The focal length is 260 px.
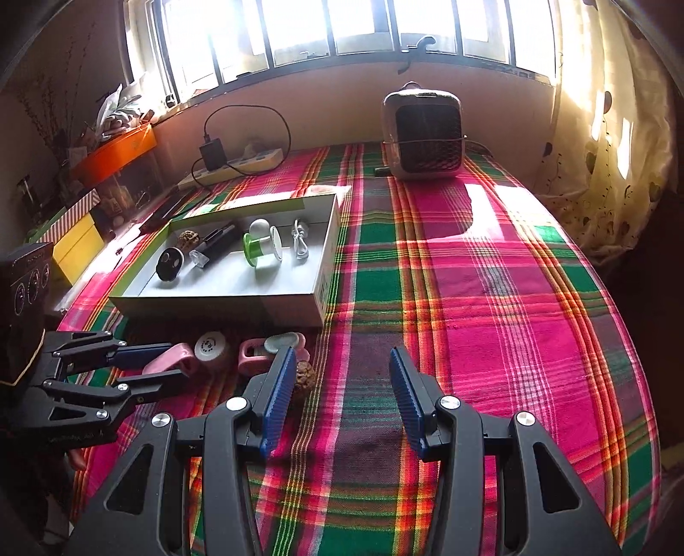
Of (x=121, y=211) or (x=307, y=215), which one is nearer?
(x=307, y=215)

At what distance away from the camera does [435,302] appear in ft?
0.632

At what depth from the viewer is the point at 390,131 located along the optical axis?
306 millimetres

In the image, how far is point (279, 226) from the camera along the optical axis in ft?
0.982

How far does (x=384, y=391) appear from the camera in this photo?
15.0 cm

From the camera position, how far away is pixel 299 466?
4.83 inches

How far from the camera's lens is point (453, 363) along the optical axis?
6.09 inches

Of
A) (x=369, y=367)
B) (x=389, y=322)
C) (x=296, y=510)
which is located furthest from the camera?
(x=389, y=322)

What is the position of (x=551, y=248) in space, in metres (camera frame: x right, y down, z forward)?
(0.230, -0.042, 0.215)

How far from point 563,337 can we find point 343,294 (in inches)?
7.31

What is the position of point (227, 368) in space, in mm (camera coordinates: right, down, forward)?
(-84, 60, 177)

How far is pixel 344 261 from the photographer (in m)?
0.243

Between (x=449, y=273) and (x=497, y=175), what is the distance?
11.36 inches

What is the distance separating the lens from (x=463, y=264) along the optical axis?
21.7 centimetres

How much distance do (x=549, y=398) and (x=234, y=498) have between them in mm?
178

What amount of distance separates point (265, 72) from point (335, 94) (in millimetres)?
175

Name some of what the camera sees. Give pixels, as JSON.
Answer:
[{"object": "curtain", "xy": [606, 141]}]

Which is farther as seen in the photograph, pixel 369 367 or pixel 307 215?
pixel 307 215
